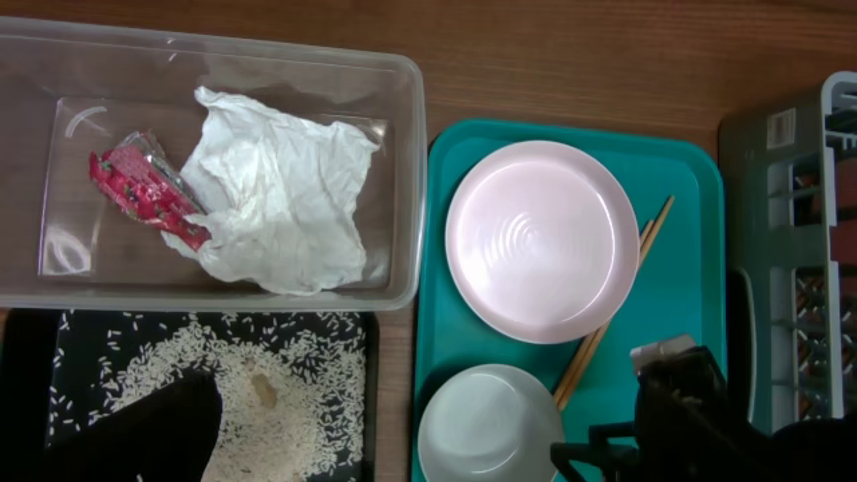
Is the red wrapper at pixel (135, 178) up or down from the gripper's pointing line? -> Shift down.
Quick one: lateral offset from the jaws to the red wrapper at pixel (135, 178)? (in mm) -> 234 mm left.
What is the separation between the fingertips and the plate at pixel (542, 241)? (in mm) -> Distance is 342 mm.
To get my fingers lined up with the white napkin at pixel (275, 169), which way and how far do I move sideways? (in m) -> My estimate is 0.134 m left.
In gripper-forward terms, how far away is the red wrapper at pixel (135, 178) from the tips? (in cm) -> That'd be 25.8 cm.
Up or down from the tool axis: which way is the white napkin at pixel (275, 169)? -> Shift down.
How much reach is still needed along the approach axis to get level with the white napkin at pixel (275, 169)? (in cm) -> The white napkin at pixel (275, 169): 29.2 cm.
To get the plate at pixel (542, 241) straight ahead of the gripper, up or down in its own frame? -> It's down in the gripper's frame.
